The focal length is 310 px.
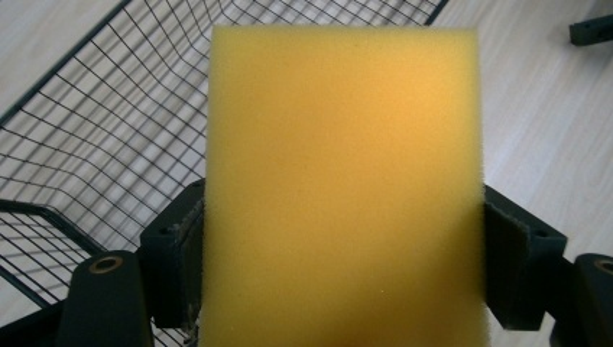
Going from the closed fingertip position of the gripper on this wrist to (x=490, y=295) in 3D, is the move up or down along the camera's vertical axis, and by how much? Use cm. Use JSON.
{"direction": "down", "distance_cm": 2.3}

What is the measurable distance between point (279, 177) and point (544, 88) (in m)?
0.28

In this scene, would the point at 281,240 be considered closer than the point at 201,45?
Yes

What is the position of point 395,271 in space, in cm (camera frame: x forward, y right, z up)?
(7.5, 2.1, -2.3)

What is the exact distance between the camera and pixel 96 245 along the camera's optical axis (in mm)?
217

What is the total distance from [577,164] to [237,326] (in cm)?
28.9

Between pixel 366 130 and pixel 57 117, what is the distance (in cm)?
25.8

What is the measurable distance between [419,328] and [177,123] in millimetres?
219

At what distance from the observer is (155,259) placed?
0.215 ft

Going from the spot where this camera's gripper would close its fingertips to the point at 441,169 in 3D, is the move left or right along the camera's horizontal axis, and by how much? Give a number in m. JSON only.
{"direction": "right", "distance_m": 0.024}

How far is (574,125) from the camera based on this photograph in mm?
251

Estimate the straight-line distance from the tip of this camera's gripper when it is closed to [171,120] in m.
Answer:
0.17

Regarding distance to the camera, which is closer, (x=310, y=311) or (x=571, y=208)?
(x=310, y=311)

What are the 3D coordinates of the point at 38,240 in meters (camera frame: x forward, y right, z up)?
(0.215, -0.185, -0.046)

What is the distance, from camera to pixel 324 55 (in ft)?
0.25

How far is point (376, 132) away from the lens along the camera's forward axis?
77 millimetres

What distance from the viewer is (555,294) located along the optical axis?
67 mm

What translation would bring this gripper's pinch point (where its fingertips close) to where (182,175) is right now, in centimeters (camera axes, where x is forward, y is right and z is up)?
(11.7, -10.1, 0.6)

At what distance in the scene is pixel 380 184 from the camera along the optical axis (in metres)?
0.08

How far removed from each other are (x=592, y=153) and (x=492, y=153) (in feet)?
0.27

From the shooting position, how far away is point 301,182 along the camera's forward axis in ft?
0.25

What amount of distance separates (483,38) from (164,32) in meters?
0.26

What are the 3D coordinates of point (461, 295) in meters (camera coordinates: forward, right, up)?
(0.077, 0.038, -0.030)

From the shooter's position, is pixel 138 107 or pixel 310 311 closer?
pixel 310 311

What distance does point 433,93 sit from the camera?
0.255 feet
